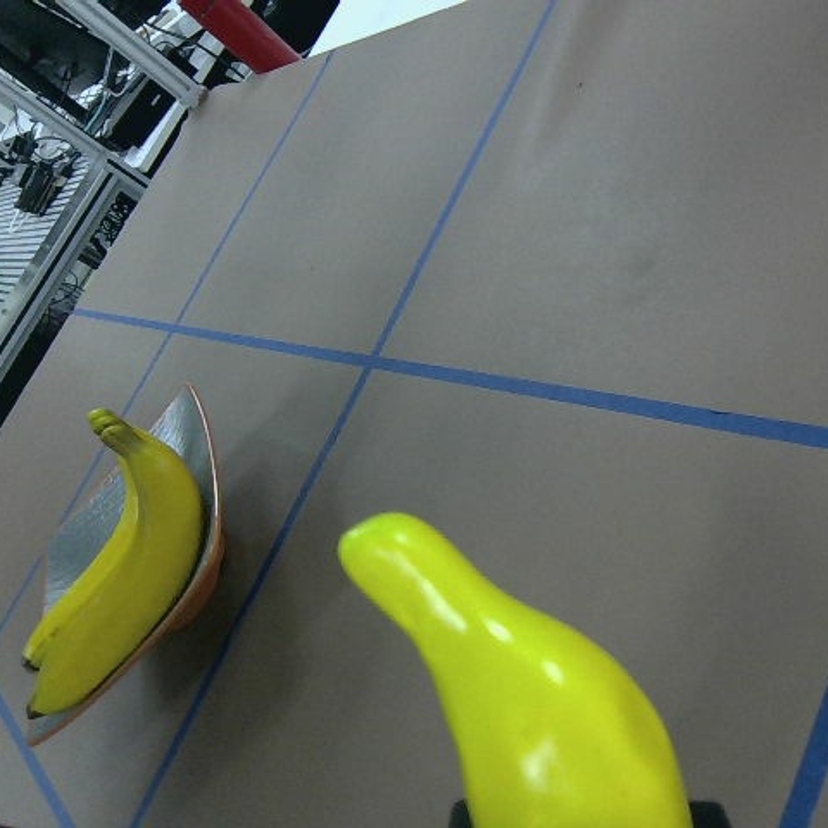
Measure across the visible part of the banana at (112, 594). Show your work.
True size ≈ 18.0 cm
Edge pixels: (85, 697), (156, 438)
Size in the image = √((156 - 85)² + (697 - 438)²) = 269 px
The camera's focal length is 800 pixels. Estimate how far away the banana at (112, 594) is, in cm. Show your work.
Distance from the camera = focal length · true size / size in the image = 800 · 18.0 / 269 = 53.5 cm
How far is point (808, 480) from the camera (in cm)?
34.7
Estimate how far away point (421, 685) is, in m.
0.431
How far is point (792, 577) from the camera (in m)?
0.332
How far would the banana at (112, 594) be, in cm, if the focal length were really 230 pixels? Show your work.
Distance from the camera = focal length · true size / size in the image = 230 · 18.0 / 269 = 15.4 cm
